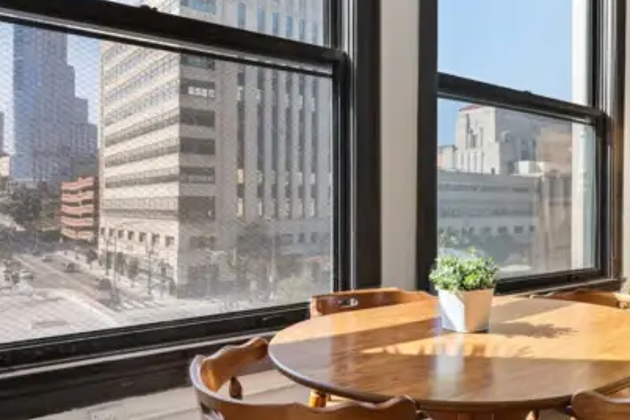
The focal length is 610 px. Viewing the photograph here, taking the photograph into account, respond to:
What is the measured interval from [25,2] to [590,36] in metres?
3.34

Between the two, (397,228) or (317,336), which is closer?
(317,336)

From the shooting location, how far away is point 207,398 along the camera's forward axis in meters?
1.16

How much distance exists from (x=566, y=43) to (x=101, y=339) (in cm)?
324

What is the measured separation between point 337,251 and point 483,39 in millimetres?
1483

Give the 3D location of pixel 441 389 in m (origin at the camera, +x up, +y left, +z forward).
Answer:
(-0.36, -0.25, 1.19)

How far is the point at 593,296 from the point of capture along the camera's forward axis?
2.33 m

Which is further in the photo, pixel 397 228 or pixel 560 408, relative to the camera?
pixel 397 228

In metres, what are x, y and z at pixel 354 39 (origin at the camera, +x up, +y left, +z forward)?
(0.73, -0.18, 2.59)

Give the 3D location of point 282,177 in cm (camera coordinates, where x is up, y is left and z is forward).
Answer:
(13, 12, 251)

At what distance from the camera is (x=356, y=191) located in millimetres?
2591

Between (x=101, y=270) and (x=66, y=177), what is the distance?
322 mm

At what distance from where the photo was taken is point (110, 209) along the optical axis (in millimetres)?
2128

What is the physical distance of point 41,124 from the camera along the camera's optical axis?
6.53ft

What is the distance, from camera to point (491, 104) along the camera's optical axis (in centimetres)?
322

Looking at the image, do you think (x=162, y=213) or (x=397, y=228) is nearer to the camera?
(x=162, y=213)

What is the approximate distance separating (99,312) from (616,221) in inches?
128

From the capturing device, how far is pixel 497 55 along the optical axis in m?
3.28

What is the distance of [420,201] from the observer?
9.18 feet

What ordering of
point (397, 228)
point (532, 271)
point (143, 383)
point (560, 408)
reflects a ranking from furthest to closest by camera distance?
point (532, 271), point (397, 228), point (143, 383), point (560, 408)

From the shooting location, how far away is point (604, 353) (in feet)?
4.63

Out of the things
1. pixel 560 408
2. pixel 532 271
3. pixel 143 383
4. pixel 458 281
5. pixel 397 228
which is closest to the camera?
pixel 560 408

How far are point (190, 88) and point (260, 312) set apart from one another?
2.94ft
